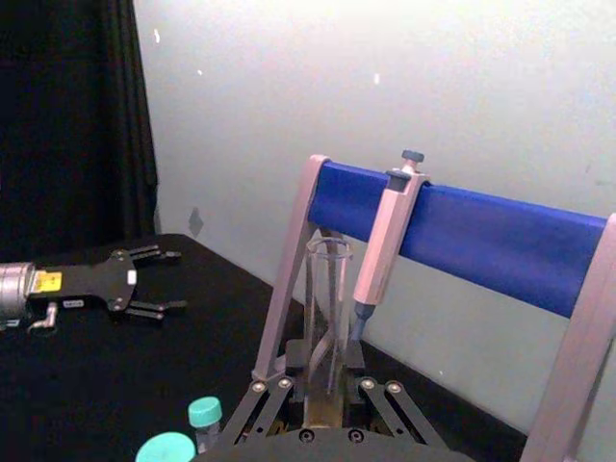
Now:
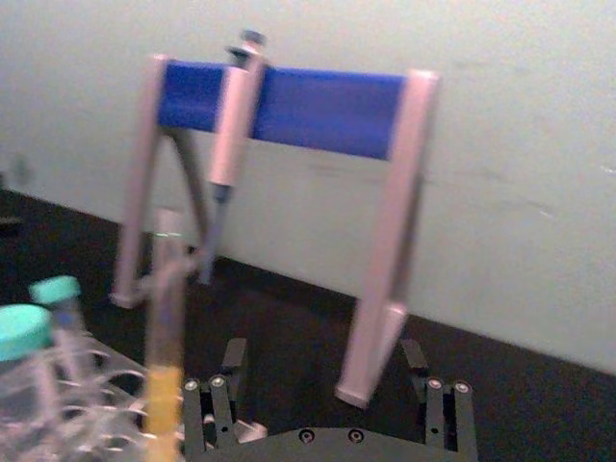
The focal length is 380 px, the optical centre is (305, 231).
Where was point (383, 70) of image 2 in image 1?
[565, 178]
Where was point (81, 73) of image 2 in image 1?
[250, 149]
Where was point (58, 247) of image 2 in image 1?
[214, 304]
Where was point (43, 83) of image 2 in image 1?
[220, 154]
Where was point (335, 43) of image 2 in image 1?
[504, 143]
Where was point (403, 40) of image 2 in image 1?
[597, 147]
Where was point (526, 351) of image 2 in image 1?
out of view
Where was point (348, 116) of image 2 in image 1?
[518, 255]
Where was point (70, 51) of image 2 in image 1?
[244, 130]
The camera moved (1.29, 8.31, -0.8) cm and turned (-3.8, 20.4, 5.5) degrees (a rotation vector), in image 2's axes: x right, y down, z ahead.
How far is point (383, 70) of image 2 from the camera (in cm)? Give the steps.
Match in image 1: (565, 178)
Lens distortion: small
Corrected for the turn = (565, 178) rotated by (3.8, -20.4, -5.5) degrees = (395, 146)
Shift in y = 146 - 70 = 76 px
Pixels from centre = 146 - 231 = -85 px
Depth = (focal length · move down - pixels from centre · move ahead) / shift = (380 · 8.31 - (-85) · (-0.8)) / 76 = (3157.8 - 68) / 76 = 3089.8 / 76 = 40.7 cm
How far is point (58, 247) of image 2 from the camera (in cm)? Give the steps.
Match in image 1: (214, 304)
Lens distortion: small
Corrected for the turn = (214, 304) rotated by (3.8, -20.4, -5.5) degrees = (61, 305)
Shift in y = 305 - 247 = 58 px
Pixels from centre = 305 - 231 = 74 px
Depth = (focal length · move down - pixels from centre · move ahead) / shift = (380 · 8.31 - 74 · (-0.8)) / 58 = (3157.8 - (-59.2)) / 58 = 3217 / 58 = 55.5 cm
